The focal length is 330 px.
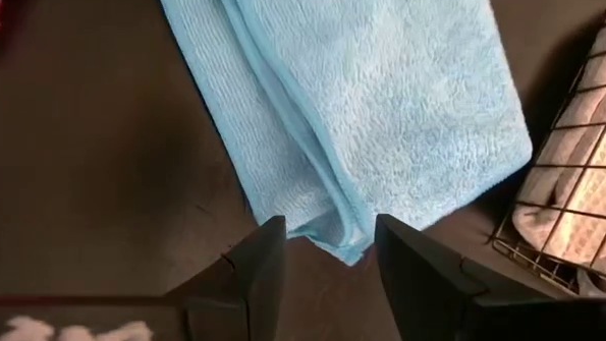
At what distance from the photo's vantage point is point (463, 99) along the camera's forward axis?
0.583 ft

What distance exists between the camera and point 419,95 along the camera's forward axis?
0.170m

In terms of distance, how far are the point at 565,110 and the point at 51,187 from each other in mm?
301

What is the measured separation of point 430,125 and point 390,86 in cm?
2.9

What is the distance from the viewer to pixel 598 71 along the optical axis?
0.702ft

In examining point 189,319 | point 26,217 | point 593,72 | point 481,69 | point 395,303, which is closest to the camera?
point 189,319

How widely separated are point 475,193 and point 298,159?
0.319ft

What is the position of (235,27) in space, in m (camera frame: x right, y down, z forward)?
(-0.029, -0.062, 0.144)

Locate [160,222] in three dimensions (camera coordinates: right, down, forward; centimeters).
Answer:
(-6.7, 2.4, 15.3)

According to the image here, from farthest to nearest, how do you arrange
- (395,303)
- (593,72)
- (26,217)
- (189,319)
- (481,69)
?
(593,72) → (481,69) → (26,217) → (395,303) → (189,319)

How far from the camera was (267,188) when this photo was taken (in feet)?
0.518

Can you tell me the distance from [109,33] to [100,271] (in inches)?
4.10

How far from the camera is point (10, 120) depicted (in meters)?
0.128

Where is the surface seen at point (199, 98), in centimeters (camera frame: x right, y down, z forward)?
(-4.8, -3.3, 15.1)

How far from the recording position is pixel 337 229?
0.162 m

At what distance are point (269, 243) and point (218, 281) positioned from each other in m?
0.020

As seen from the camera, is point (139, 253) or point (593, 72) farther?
point (593, 72)

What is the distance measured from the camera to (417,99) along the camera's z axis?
0.170 m

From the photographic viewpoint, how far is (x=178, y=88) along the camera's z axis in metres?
0.148

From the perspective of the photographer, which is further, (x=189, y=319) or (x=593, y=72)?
(x=593, y=72)

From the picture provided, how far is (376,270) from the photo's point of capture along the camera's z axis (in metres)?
0.200

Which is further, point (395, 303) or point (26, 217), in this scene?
point (26, 217)

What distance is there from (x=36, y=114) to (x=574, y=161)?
28.2 cm
